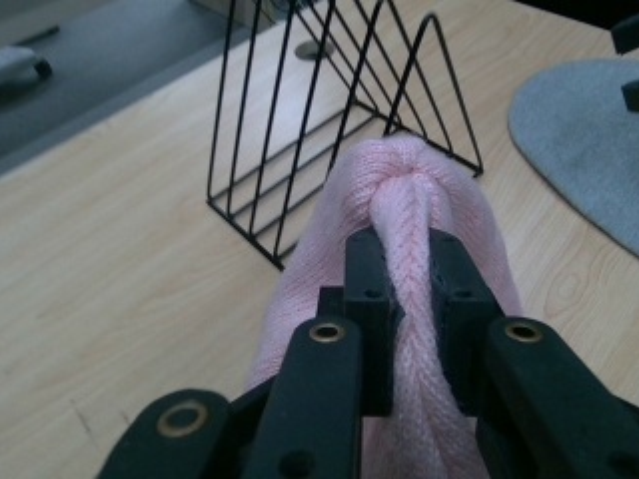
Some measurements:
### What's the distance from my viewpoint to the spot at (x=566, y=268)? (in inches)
The spot at (x=566, y=268) sits about 12.3 inches away.

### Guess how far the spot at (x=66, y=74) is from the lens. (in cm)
167.3 centimetres, roughly.

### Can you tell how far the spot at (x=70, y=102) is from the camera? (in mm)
Depth: 1559 millimetres.

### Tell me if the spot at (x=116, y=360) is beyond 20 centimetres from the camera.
Yes.

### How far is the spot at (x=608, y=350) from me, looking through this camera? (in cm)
It's about 27.3 centimetres away.

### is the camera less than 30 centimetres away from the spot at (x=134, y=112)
No.

